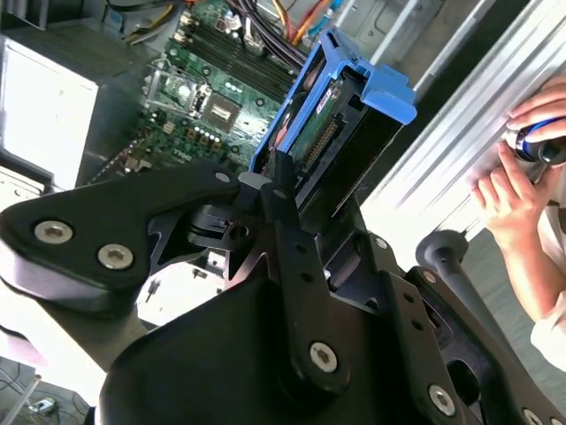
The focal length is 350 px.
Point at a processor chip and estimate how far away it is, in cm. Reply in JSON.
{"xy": [221, 112], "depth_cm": 45.2}
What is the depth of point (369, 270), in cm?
10.8
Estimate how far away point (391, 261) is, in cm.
11.6
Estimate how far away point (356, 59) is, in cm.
13.2
